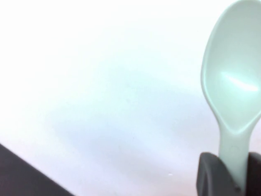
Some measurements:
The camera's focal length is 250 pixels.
Operator: Can you tell how far the point at (68, 156) is from the camera?
(A) 15 inches
(B) 10 inches
(C) 7 inches
Robot: (A)
Operator: The point at (74, 145) vs the point at (208, 183): is the first one nearer the camera?
(A) No
(B) Yes
Robot: (A)
Operator: Estimate the true distance between the point at (108, 152) and the point at (208, 183).
(A) 5 inches
(B) 10 inches
Robot: (B)
Operator: How far are the point at (138, 176) and the point at (39, 165) from each other?
(A) 23 inches
(B) 7 inches
(C) 16 inches
(D) 11 inches
Robot: (B)
